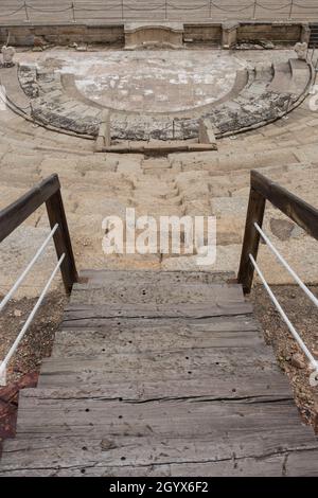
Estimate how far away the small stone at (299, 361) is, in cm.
325.8
